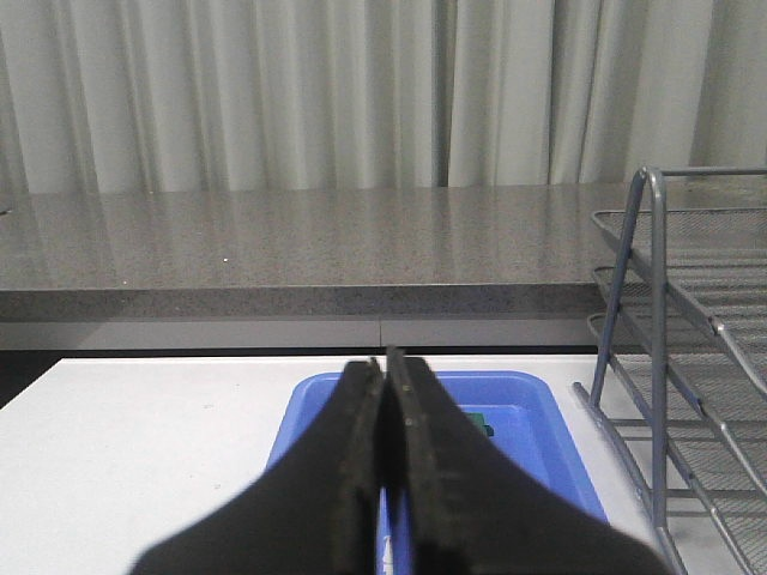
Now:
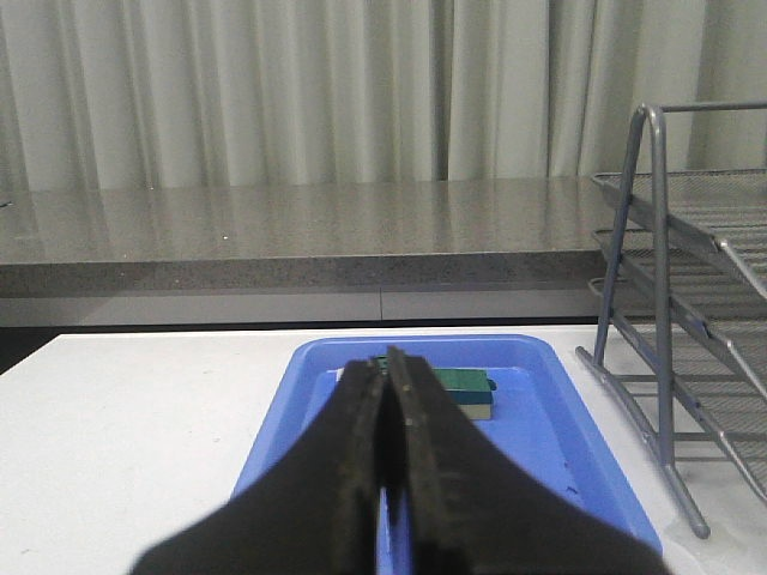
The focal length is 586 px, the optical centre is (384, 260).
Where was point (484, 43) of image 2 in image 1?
[486, 49]
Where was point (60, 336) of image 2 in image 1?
[60, 361]
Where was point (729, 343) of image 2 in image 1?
[722, 425]
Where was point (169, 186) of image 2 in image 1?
[169, 190]
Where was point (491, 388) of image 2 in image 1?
[489, 434]
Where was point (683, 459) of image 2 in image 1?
[675, 513]
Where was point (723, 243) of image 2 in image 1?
[719, 327]
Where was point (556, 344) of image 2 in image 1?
[553, 381]
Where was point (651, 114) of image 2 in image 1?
[651, 178]
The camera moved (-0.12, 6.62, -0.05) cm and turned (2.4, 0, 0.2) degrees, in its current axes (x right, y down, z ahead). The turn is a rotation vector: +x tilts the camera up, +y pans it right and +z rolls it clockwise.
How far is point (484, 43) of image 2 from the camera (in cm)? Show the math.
Match in image 1: (486, 49)
Lens distortion: small
Corrected for the turn = (486, 49) rotated by (-2.4, 0, -0.2) degrees = (484, 76)
Shift in y = 76 - 43 = 33 px
Pixels from centre = 76 - 260 = -184 px
Depth = (focal length * move down - pixels from centre * move ahead) / shift = (586 * 6.62 - (-184) * (-0.05)) / 33 = (3879.32 - 9.2) / 33 = 3870.12 / 33 = 117.3 cm
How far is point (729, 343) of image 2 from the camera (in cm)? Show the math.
Match in image 1: (722, 425)
Lens distortion: small
Corrected for the turn = (722, 425) rotated by (-2.4, 0, -0.2) degrees = (727, 451)
Shift in y = 451 - 343 = 108 px
Pixels from centre = 451 - 260 = 191 px
Depth = (focal length * move down - pixels from centre * move ahead) / shift = (586 * 6.62 - 191 * (-0.05)) / 108 = (3879.32 - (-9.55)) / 108 = 3888.87 / 108 = 36.0 cm
